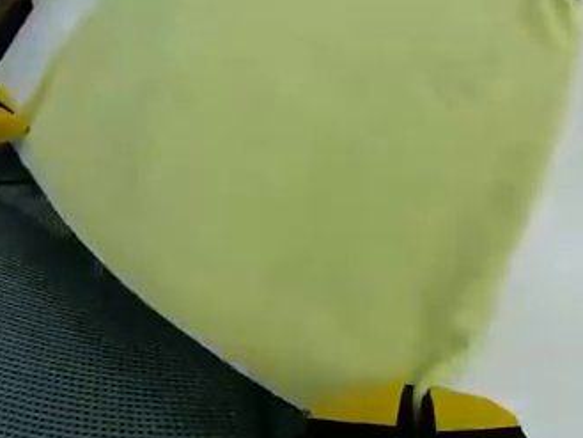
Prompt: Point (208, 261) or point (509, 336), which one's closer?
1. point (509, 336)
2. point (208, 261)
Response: 1

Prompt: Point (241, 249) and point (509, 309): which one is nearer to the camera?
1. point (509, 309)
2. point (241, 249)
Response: 1

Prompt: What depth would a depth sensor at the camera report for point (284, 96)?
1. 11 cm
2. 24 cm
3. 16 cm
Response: 3

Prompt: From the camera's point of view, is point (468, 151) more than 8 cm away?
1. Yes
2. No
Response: 1

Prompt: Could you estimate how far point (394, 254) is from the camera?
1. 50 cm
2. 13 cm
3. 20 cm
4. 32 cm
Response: 2

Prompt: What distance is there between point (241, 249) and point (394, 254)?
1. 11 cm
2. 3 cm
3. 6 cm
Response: 3

